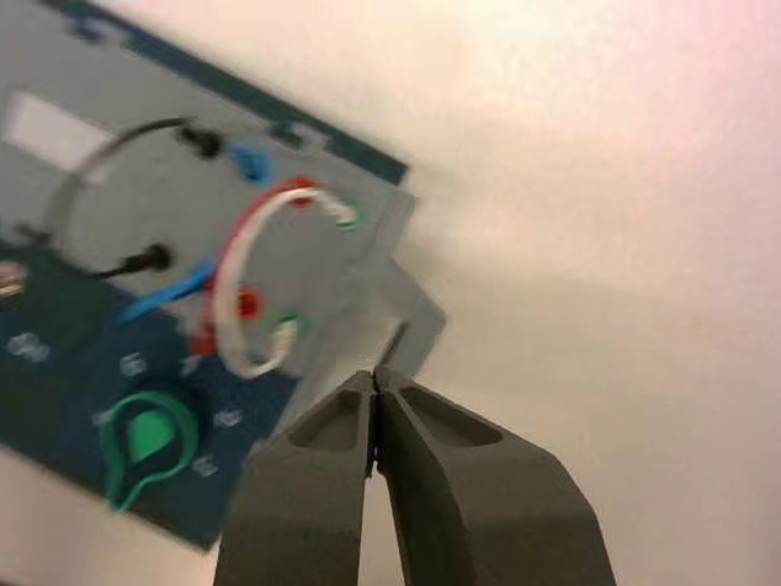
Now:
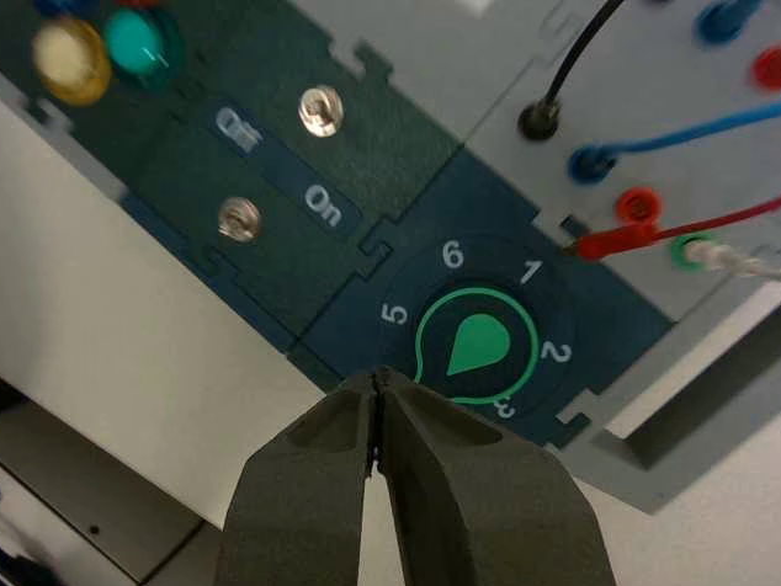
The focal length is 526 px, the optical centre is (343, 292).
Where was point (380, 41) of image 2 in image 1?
[27, 218]
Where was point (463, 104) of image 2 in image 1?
[102, 253]
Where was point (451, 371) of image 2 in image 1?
[138, 458]
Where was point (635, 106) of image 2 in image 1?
[220, 232]
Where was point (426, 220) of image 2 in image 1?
[104, 343]
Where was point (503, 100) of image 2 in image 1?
[129, 245]
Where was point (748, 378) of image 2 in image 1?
hidden
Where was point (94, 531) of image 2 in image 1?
out of view
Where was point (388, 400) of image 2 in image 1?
on the gripper
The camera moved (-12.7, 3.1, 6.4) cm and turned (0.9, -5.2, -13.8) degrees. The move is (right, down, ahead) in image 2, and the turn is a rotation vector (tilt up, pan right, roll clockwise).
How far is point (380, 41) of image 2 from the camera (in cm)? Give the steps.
Match in image 1: (27, 218)
Lens distortion: small
Without the rotation = (27, 218) rotated by (-0.9, 5.2, 13.8) degrees = (113, 165)
Shift in x = 113 − 380 = -267 px
Pixels from centre = 113 − 343 = -230 px
Depth = (focal length × move right − pixels from centre × move ahead) ÷ shift = (526 × (-12.7) − (-230) × 6.4) ÷ (-267) = (-6680.2 − (-1472)) ÷ (-267) = -5208.2 ÷ (-267) = 19.5 cm
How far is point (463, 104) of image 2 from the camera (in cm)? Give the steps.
Match in image 1: (102, 253)
Lens distortion: small
Without the rotation = (102, 253) rotated by (-0.9, 5.2, 13.8) degrees = (172, 214)
Shift in x = 172 − 463 = -291 px
Pixels from centre = 172 − 343 = -171 px
Depth = (focal length × move right − pixels from centre × move ahead) ÷ shift = (526 × (-12.7) − (-171) × 6.4) ÷ (-291) = (-6680.2 − (-1094.4)) ÷ (-291) = -5585.8 ÷ (-291) = 19.2 cm
